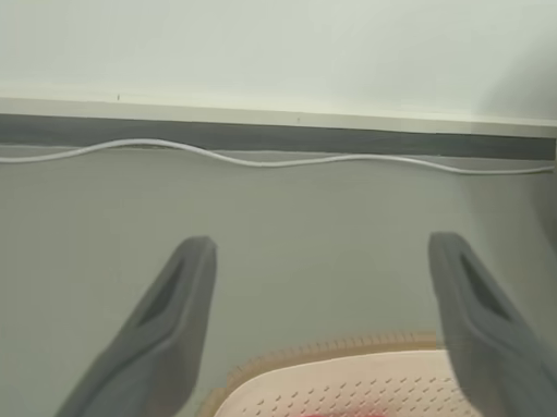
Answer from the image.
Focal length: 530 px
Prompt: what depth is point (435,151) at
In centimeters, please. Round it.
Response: 77 centimeters

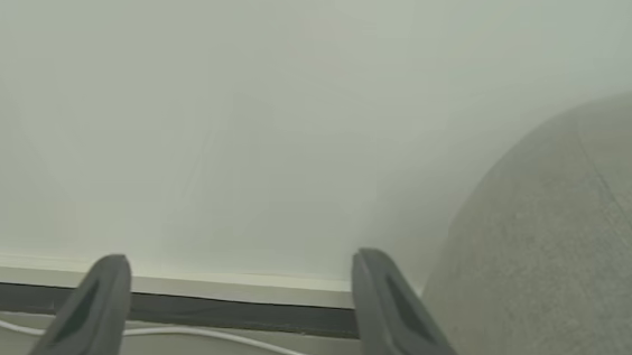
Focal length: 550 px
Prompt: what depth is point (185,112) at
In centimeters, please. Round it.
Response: 45 centimeters

